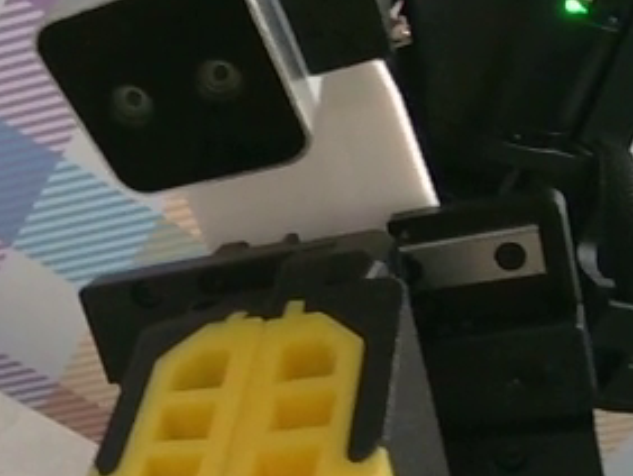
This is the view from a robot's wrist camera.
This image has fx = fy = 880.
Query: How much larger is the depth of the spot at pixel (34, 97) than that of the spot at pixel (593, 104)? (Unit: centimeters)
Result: That's about 40.6cm.
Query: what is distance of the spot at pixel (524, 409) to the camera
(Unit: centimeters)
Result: The depth is 17.8cm.
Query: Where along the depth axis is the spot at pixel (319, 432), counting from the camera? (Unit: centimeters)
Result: The depth is 13.2cm.
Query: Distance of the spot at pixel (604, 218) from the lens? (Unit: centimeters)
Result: The camera is 25.3cm from the spot at pixel (604, 218).
